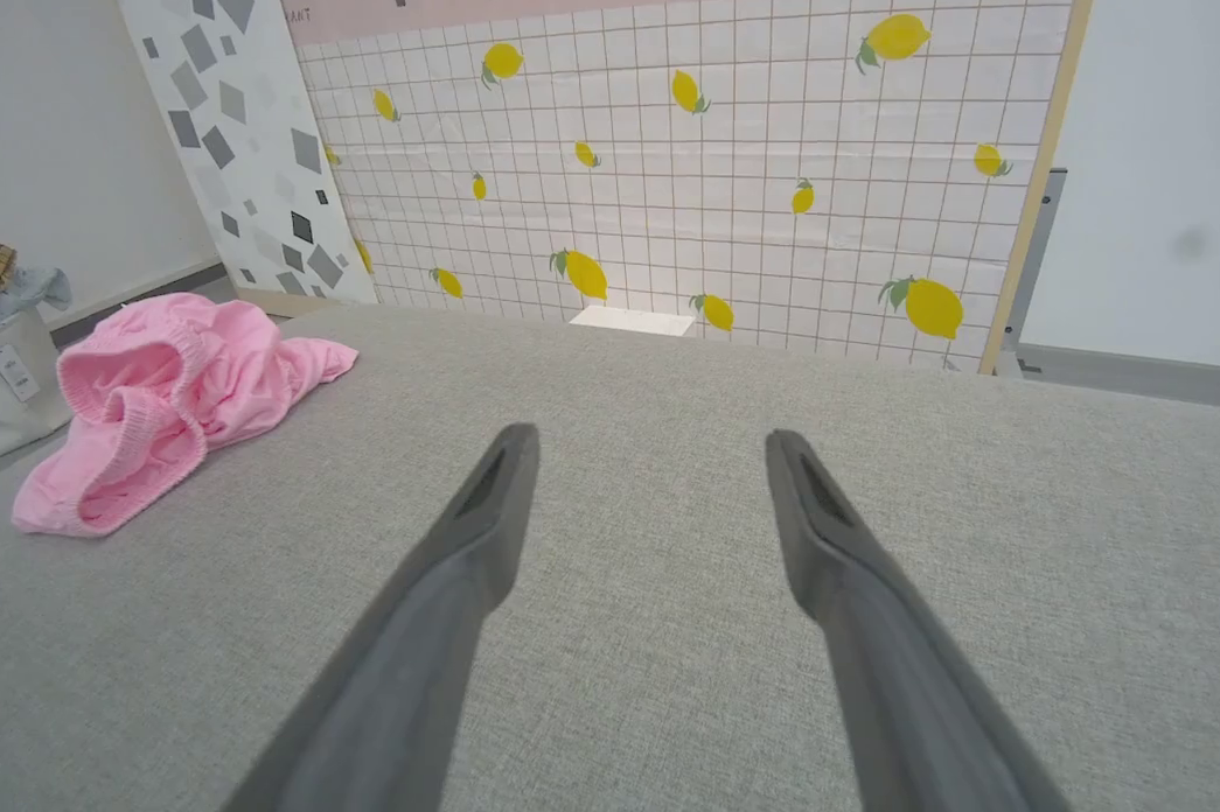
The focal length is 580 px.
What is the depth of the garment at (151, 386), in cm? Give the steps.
True span: about 10.9 cm
Opposite edges: (107, 318), (201, 462)
Span in the image = sqrt((201 - 107)^2 + (462 - 318)^2) = 172 px
Depth = focal length * true span / span in the image = 580 * 10.9 / 172 = 36.8 cm
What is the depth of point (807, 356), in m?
0.435
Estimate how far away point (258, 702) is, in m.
0.231
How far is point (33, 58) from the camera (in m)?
1.323
